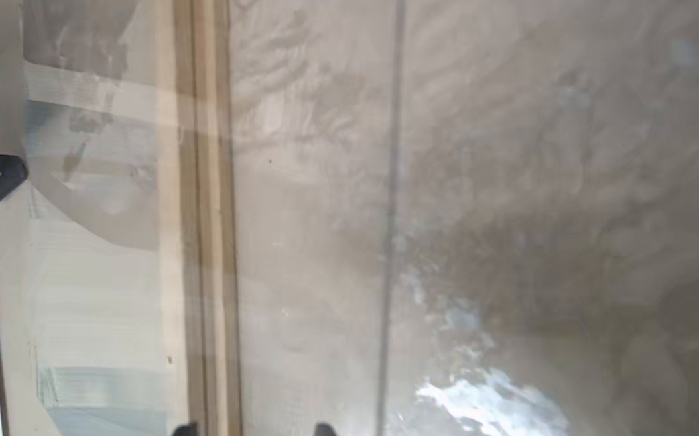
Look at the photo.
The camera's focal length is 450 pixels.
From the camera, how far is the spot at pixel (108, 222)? 21.3 centimetres.
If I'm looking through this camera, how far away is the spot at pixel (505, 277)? About 11.9 centimetres.
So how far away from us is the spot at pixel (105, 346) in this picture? 22.3 centimetres from the camera.
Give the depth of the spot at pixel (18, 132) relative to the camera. Approximately 26.8 centimetres.
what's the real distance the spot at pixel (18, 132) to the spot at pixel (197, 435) It's about 23.3 centimetres.
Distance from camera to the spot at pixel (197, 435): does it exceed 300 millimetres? no
